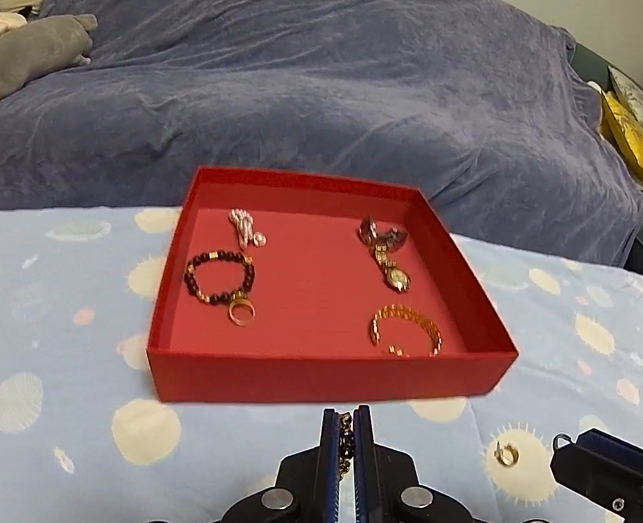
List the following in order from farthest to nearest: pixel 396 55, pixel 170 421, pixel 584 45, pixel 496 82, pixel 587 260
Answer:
pixel 584 45 > pixel 496 82 > pixel 396 55 > pixel 587 260 > pixel 170 421

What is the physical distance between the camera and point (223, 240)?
367mm

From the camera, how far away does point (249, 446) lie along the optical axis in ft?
0.690

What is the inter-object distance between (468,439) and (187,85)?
0.899 meters

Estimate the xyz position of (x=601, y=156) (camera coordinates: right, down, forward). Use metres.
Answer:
(0.946, -0.409, 1.075)

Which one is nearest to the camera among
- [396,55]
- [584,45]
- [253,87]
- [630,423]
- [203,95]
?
[630,423]

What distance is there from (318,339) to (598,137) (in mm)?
1466

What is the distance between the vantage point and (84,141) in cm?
70.4

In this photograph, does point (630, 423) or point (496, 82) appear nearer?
point (630, 423)

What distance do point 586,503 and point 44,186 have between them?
40.79 inches

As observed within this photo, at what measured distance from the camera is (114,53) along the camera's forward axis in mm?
986

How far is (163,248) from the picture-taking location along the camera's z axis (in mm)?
344

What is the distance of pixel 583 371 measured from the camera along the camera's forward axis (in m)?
0.311

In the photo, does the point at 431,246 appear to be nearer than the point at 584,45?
Yes

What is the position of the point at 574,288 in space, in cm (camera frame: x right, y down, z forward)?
(32.7, 2.4, 43.5)

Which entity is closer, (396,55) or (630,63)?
(396,55)

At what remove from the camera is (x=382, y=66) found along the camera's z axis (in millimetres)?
1069

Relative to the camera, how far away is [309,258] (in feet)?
1.203

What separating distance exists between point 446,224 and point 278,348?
715 mm

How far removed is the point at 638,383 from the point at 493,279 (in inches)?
8.29

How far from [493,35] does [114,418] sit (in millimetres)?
1567

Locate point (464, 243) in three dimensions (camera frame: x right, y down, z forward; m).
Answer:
(0.167, -0.024, 0.441)

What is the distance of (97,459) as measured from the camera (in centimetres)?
18.1
